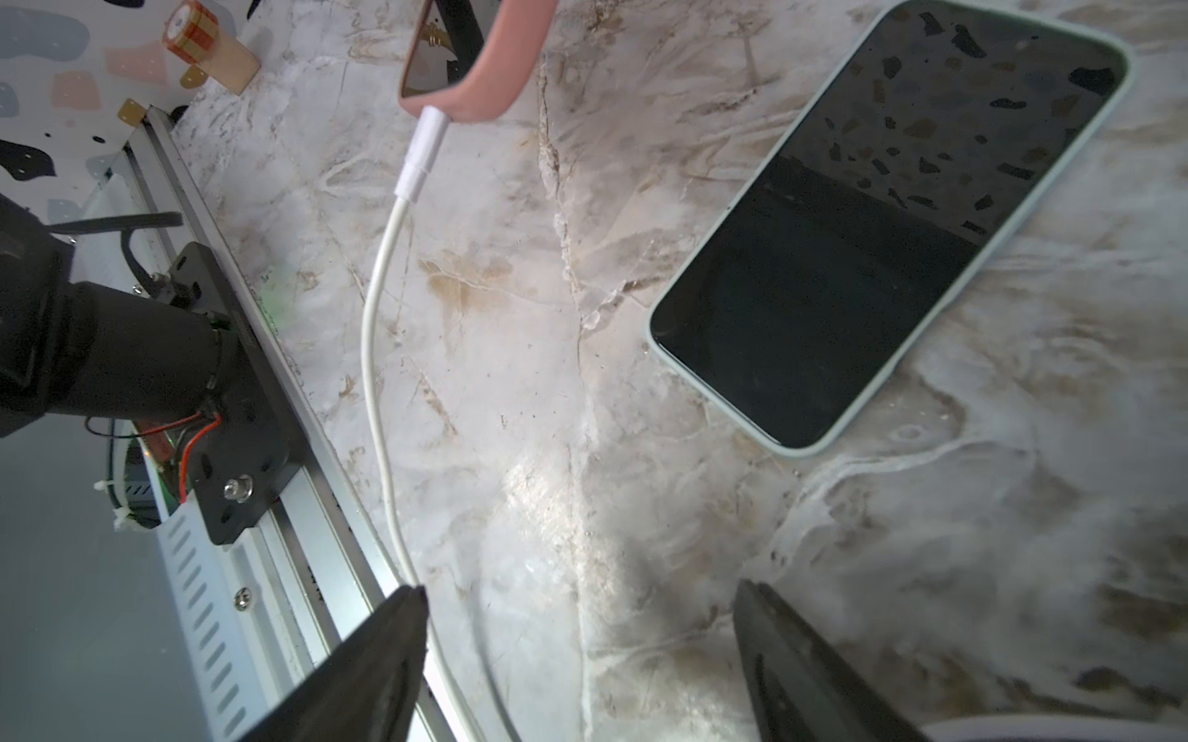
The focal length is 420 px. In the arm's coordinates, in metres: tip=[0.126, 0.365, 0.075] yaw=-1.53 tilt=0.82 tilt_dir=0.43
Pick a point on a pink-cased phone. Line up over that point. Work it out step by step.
Pink-cased phone: pixel (484, 94)
Where the gripper would land: (650, 568)
Offset right in the image ≈ -0.009 m
Offset up in the image ≈ 0.100 m
Image right, in the arm's axes = (cos(yaw), sin(yaw)) = (cos(-1.53), sin(-1.53)) = (0.041, -0.999)
Image up, in the arm's axes = (-sin(yaw), cos(yaw)) = (0.999, 0.041)
Move = offset right × image right + offset up × image up = -0.009 × (0.041, -0.999) + 0.100 × (0.999, 0.041) = (0.100, 0.013) m
New position = tip + move = (0.126, 0.365) + (0.100, 0.013) = (0.226, 0.378) m
Length of the move = √(0.100² + 0.013²) = 0.101 m
Lined up already (within 0.02 m)? 0.101 ≥ 0.02, so no
